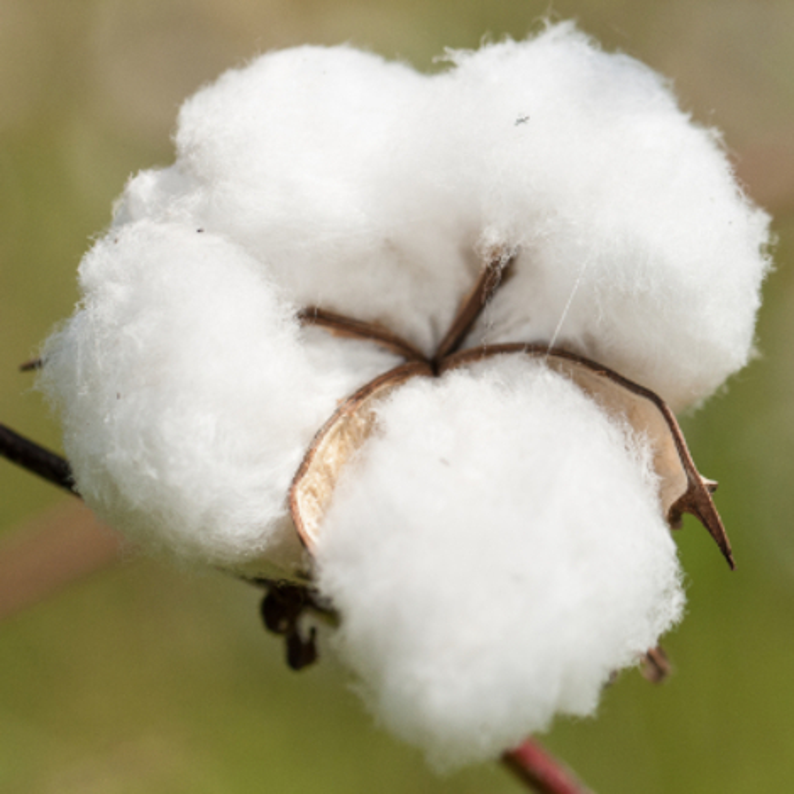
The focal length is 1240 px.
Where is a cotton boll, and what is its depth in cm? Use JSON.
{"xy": [493, 557], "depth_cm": 11.9}
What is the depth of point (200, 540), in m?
0.128
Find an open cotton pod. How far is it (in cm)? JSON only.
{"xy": [422, 364], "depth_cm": 14.3}
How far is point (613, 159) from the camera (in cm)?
13.3
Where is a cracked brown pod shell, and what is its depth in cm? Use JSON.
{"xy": [561, 361], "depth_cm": 13.7}
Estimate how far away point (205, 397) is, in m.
0.125
